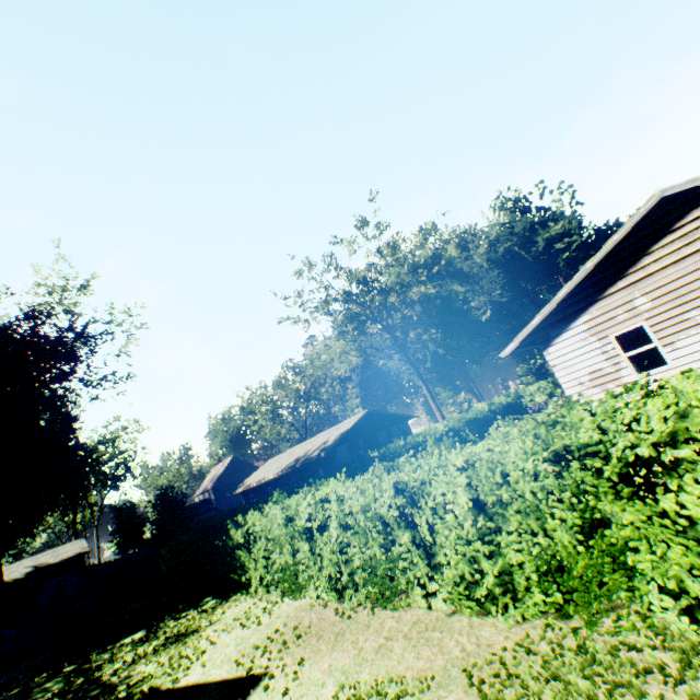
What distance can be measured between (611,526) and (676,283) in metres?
10.1

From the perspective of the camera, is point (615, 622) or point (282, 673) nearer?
point (615, 622)

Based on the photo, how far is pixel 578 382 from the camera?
492 inches

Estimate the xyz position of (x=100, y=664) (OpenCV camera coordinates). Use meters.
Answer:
(-6.90, 8.68, 9.66)

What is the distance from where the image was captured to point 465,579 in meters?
5.45

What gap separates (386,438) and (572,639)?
1158 inches

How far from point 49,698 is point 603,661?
1240cm

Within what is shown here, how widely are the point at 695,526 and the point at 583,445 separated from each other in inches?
47.7

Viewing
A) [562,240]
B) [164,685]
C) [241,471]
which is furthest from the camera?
[241,471]

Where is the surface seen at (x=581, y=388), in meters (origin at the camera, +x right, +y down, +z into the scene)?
(8.22, 1.38, 12.44)

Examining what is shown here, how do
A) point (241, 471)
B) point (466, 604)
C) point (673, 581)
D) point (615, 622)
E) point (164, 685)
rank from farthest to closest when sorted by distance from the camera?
1. point (241, 471)
2. point (164, 685)
3. point (466, 604)
4. point (615, 622)
5. point (673, 581)

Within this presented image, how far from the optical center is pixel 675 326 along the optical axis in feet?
34.4

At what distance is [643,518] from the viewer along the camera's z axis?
3.66 m

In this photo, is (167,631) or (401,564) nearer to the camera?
(401,564)

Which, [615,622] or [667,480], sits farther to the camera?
[615,622]

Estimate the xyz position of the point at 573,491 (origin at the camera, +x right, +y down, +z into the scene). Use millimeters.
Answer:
(2751, 1742, 4305)

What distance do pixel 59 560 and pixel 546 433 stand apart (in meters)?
62.9

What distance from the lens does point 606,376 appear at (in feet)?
38.9

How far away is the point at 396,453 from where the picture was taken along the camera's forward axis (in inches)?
904

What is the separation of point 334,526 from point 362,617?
5.44 feet

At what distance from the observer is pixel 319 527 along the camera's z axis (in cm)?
880

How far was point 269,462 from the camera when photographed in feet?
147

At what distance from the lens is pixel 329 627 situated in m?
6.77
